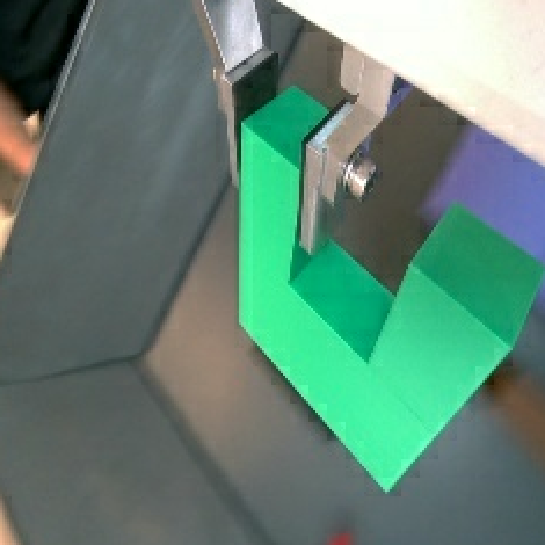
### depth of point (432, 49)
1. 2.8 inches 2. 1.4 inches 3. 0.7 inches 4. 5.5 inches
1. 2.8 inches

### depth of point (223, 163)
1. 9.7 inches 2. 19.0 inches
2. 19.0 inches

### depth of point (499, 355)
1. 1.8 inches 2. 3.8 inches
2. 3.8 inches

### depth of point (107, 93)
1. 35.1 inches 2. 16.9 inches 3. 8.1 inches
2. 16.9 inches

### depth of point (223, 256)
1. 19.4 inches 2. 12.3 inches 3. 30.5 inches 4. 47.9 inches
1. 19.4 inches

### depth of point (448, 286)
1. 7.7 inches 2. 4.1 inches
2. 4.1 inches

